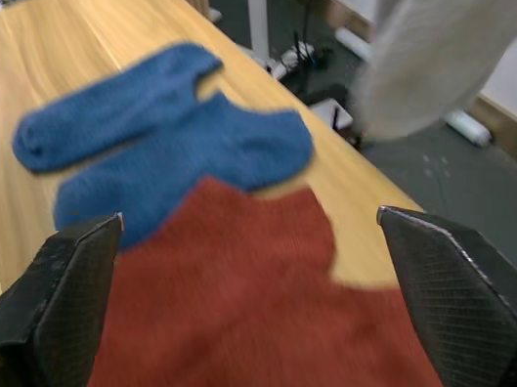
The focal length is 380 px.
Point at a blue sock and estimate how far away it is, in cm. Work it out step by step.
Position in the image: (136, 101)
Edge pixels: (16, 157), (220, 60)
Span in pixels = sqrt((220 - 16)^2 + (157 - 60)^2) = 226 px
True span: about 17.4 cm
Depth = focal length * true span / span in pixels = 380 * 17.4 / 226 = 29.3 cm
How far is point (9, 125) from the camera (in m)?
0.308
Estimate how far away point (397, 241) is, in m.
0.096
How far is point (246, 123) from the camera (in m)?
0.270
